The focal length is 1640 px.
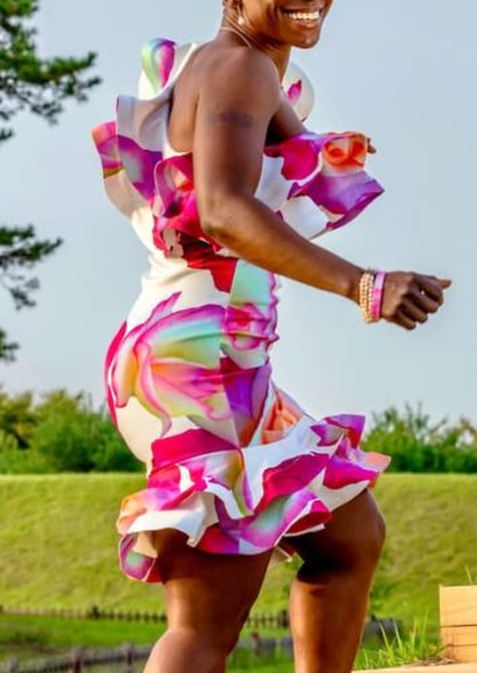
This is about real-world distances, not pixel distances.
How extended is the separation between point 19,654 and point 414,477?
6677mm

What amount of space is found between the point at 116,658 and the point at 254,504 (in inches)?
523

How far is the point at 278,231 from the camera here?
3378 millimetres

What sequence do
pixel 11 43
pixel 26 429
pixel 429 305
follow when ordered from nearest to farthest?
pixel 429 305, pixel 11 43, pixel 26 429

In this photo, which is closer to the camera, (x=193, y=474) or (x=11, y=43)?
(x=193, y=474)

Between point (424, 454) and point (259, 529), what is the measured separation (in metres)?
21.8

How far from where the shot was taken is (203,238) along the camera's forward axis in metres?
3.64

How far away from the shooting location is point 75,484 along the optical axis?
2576 cm

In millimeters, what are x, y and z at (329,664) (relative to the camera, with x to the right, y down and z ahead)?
(212, 765, 3788)

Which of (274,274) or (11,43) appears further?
(11,43)

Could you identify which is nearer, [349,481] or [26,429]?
[349,481]

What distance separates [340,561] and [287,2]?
1.27m

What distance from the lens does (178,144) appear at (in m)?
3.68

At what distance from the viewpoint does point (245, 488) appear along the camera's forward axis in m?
3.51

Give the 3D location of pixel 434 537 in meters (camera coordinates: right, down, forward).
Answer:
(2.54, 2.60, 21.05)

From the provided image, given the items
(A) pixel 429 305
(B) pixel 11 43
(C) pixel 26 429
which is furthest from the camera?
(C) pixel 26 429

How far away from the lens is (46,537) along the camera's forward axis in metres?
24.7

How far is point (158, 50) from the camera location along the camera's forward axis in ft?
12.4

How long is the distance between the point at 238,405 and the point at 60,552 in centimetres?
2112

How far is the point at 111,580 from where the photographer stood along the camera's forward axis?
76.7 ft

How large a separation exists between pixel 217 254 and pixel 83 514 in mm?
21518

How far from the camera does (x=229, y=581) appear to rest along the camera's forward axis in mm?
3517

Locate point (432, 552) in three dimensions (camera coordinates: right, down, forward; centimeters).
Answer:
(247, 275, 2073)
